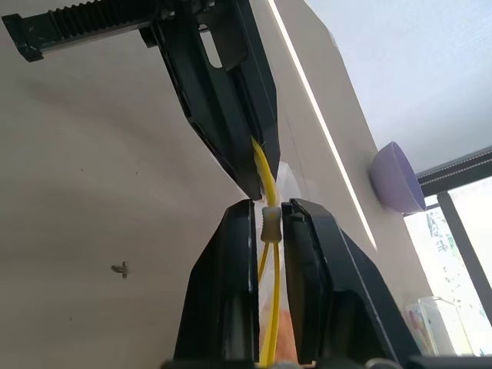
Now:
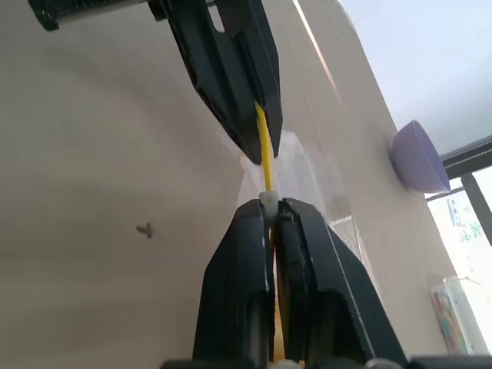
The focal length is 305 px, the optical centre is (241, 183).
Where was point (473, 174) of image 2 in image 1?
[448, 192]
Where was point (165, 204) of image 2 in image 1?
[142, 239]
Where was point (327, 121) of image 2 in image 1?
[309, 143]
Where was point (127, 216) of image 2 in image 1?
[103, 253]
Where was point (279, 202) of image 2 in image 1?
on the gripper
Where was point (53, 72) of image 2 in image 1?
[30, 107]
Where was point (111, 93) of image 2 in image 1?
[90, 126]
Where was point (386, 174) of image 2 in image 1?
[365, 194]
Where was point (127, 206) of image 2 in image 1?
[103, 243]
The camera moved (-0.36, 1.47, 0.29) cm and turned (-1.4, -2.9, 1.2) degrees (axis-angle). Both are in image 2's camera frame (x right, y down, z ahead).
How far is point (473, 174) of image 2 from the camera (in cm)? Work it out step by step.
Match in image 1: (448, 192)
Lens distortion: small
Without the rotation = (448, 192) rotated by (1.4, 2.9, -1.2) degrees = (471, 180)
Disparity in y = 180 − 174 = 6 px, too small to triangulate
Depth ≈ 73.4 cm
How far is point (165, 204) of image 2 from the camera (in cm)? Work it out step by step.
Match in image 1: (142, 239)
Lens distortion: small
Without the rotation = (142, 239) rotated by (1.4, 2.9, -1.2) degrees = (160, 232)
Disparity in y = 232 − 204 = 28 px
Pixels from centre = 232 − 183 = 49 px
Depth = (focal length × move down − pixels from centre × move ahead) ÷ disparity = (305 × 1.47 − 49 × 0.29) ÷ 28 = (448.35 − 14.21) ÷ 28 = 434.14 ÷ 28 = 15.5 cm
